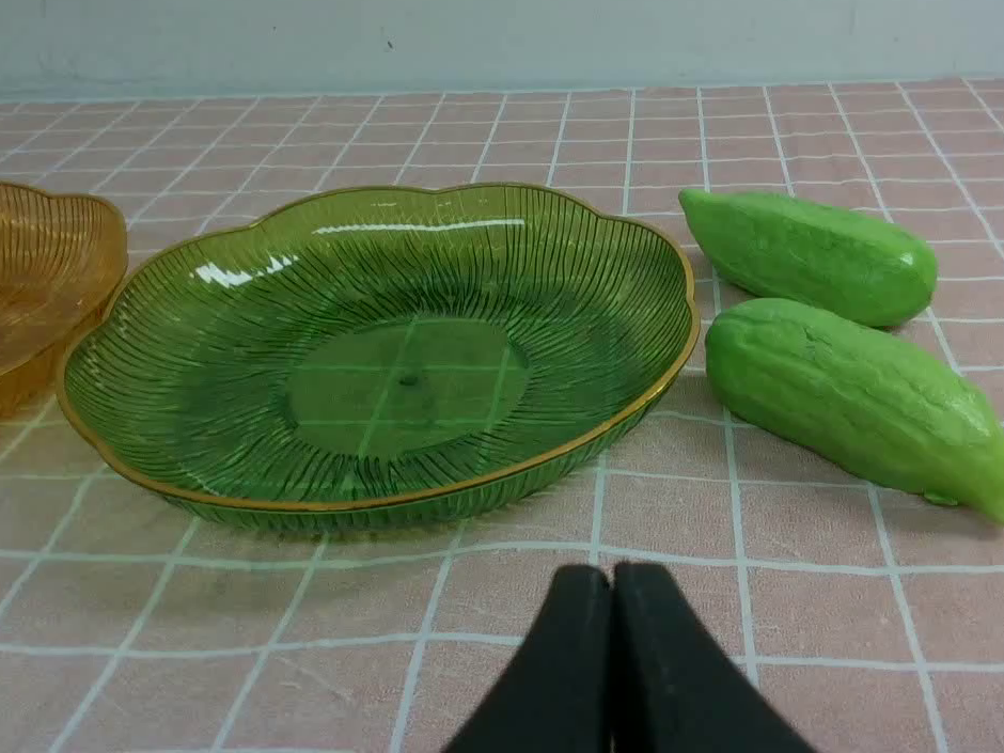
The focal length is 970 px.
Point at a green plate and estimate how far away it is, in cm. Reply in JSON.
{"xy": [154, 370], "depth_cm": 39.9}
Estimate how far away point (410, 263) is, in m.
0.47
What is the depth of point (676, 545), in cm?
32.7
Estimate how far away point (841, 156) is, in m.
0.61
